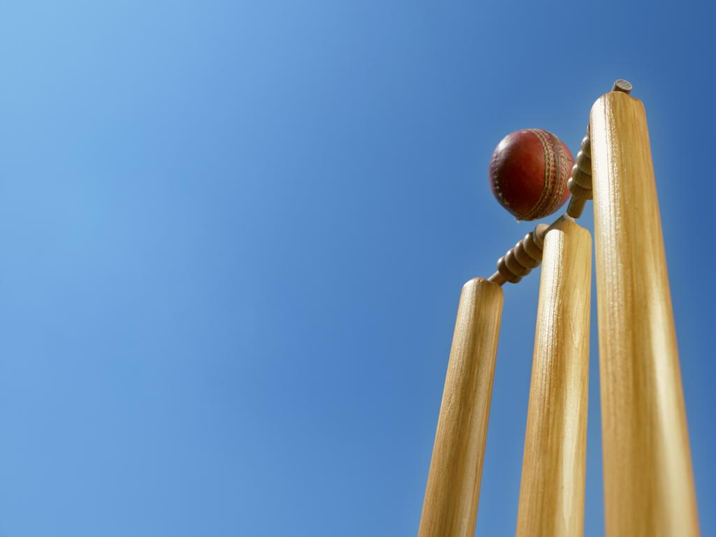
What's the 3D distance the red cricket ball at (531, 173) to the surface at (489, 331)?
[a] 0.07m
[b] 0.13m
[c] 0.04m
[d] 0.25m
b
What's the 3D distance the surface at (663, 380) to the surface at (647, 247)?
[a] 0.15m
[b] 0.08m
b
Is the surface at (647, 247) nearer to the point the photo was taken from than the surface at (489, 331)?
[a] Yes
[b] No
a
